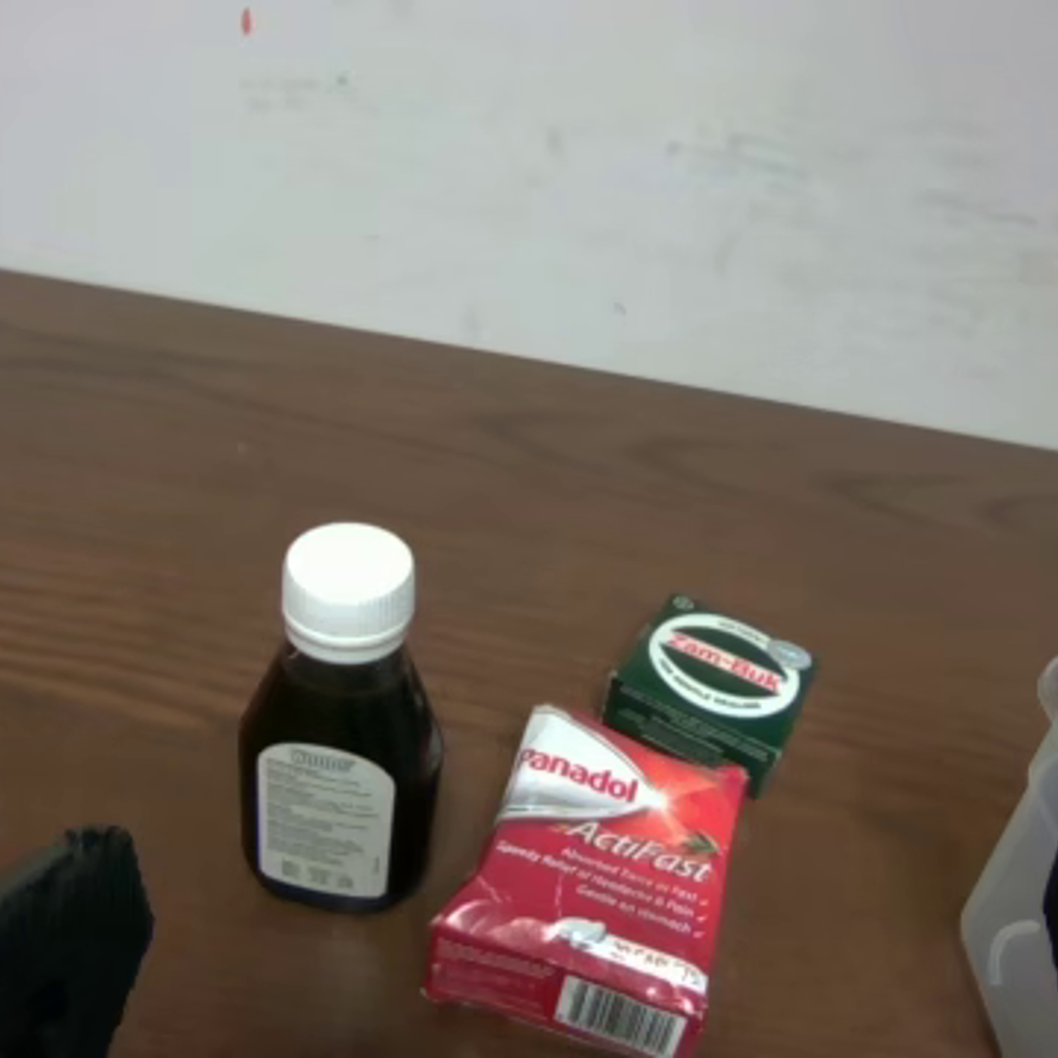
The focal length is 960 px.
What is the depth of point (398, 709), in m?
0.24
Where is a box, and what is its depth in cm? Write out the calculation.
Pixel: (706, 689)
Endpoints: (629, 651), (791, 728)
Size in the image = sqrt((791 - 629)**2 + (728 - 651)**2) = 179 px
Actual size ~ 6.2 cm
Distance from the camera = focal length * actual size / size in the image = 960 * 6.2 / 179 = 33.3 cm
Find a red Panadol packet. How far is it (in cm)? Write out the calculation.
Pixel: (577, 927)
Endpoints: (489, 852), (719, 915)
Size in the image = sqrt((719 - 489)**2 + (915 - 852)**2) = 238 px
Actual size ~ 6.1 cm
Distance from the camera = focal length * actual size / size in the image = 960 * 6.1 / 238 = 24.6 cm
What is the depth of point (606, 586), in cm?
42.0
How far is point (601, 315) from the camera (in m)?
0.59
